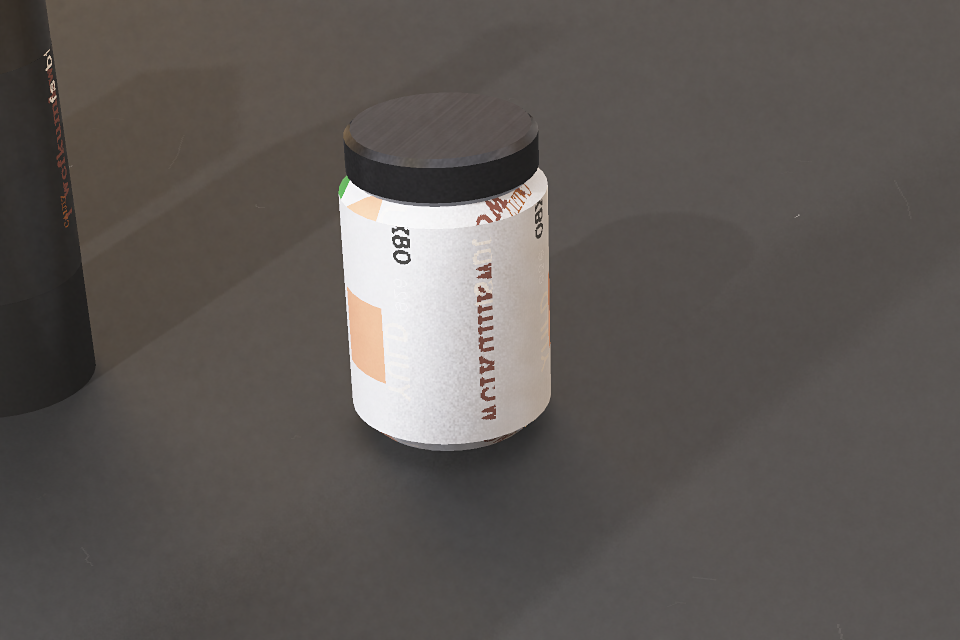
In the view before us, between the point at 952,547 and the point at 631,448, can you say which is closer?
the point at 952,547

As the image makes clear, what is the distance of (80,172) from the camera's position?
811 mm

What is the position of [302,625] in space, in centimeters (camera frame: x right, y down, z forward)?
(-4.8, 8.3, 51.9)

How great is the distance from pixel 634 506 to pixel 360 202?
0.121 m

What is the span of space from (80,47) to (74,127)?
0.367ft

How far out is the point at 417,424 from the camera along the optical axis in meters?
0.589

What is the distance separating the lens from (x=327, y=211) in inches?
30.17

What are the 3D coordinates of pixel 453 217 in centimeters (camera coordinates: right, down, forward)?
(-0.8, -3.0, 55.8)

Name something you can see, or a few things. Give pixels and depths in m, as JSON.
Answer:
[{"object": "jar", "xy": [446, 269], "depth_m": 0.563}]

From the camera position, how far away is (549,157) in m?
0.810

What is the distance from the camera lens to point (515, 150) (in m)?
0.560

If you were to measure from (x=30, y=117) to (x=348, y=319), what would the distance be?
0.381 feet

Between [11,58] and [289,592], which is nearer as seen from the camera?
[289,592]

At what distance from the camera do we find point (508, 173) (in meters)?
0.560

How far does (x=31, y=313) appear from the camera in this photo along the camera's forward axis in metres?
0.615

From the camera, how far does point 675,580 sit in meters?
0.532

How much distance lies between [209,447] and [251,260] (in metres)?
0.138

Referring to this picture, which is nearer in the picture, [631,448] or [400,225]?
[400,225]
